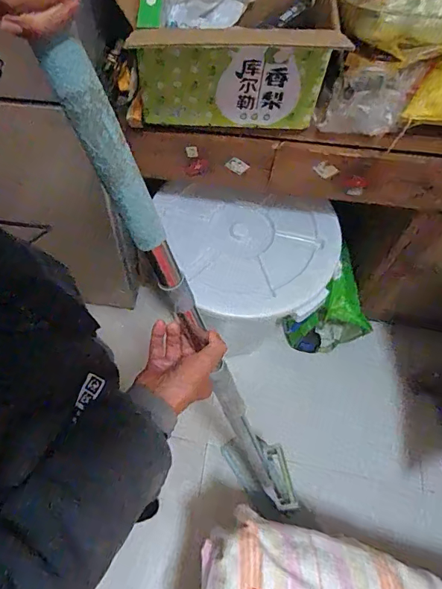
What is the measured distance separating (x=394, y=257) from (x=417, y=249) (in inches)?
2.57

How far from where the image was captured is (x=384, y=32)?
0.681 metres

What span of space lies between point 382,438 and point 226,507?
20.45 inches

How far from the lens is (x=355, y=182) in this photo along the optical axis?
895 millimetres

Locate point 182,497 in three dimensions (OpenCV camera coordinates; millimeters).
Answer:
(-116, 565, 1253)

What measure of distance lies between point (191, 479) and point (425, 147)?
1012mm

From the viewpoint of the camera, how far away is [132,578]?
1.192 metres

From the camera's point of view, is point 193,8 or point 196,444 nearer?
point 193,8

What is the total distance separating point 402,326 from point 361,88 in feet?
2.969

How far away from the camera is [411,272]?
1.242m

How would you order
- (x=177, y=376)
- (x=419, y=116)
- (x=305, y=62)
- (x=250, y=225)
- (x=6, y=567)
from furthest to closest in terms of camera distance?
(x=250, y=225) → (x=419, y=116) → (x=305, y=62) → (x=177, y=376) → (x=6, y=567)

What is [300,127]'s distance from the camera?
0.788 metres

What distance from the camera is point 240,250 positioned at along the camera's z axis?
1.043 meters

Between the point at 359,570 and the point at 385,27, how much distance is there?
871 mm

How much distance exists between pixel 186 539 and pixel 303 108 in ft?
3.682

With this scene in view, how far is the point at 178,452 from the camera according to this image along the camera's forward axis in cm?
127.0

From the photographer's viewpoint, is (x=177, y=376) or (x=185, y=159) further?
(x=185, y=159)

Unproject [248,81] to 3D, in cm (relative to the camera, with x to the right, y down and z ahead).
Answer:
(4.4, -35.8, 70.1)

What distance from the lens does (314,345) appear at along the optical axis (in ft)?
4.661

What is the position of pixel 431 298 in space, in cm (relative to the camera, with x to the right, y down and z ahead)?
(56.0, 0.5, 125.8)

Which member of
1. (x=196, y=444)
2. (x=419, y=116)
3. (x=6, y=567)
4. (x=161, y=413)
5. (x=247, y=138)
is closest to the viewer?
(x=6, y=567)

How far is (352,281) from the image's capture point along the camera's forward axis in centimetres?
133.0

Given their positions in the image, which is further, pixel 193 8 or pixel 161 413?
pixel 193 8
